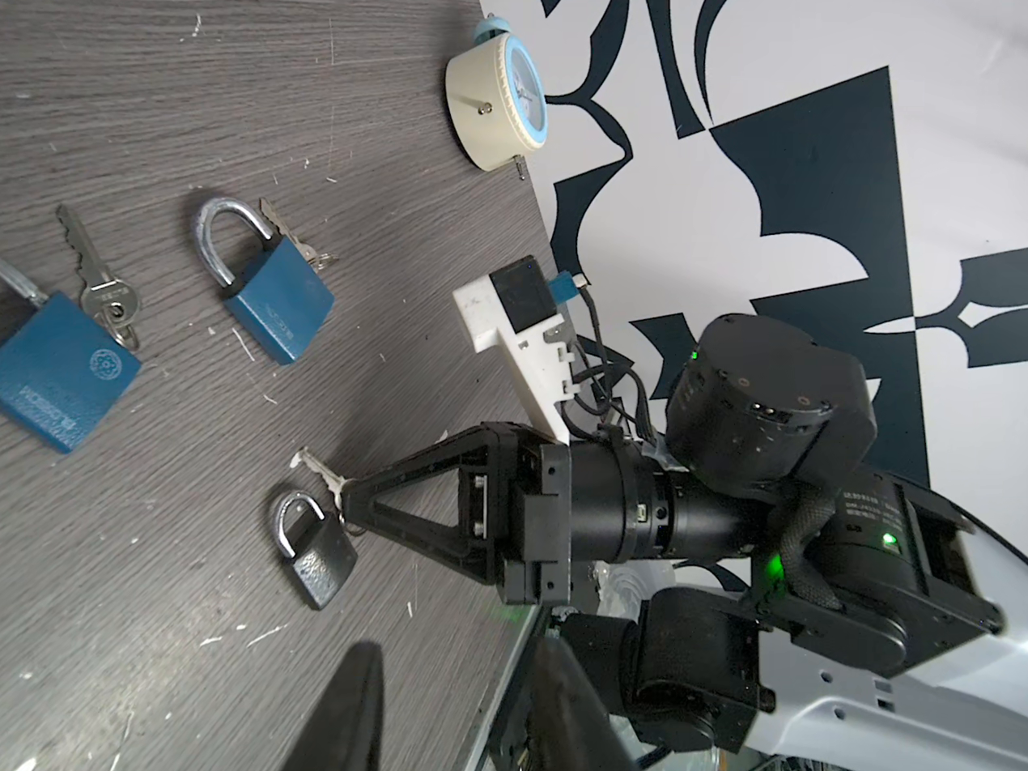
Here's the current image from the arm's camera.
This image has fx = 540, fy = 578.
> Suppose a toss meant for the silver key at pixel (x=316, y=257) hit the blue padlock at pixel (x=57, y=376) instead. Did it go wide to the left or right of the target, as seen by the camera?
left
> Scanning the photo from the right edge inward, does the black padlock at pixel (x=321, y=558) show up earlier than the blue padlock at pixel (x=57, y=376)?
yes
> Of left or right, which half of the picture contains the black padlock at pixel (x=321, y=558)?
left
> Cutting the print down the middle and keeping only the left piece, would you still have most of the silver key at pixel (x=316, y=257)?
yes
> A laser rangefinder at the camera fires one pulse that strikes both the blue padlock at pixel (x=57, y=376) and the black padlock at pixel (x=321, y=558). Does the reflection off the blue padlock at pixel (x=57, y=376) come back later?
no
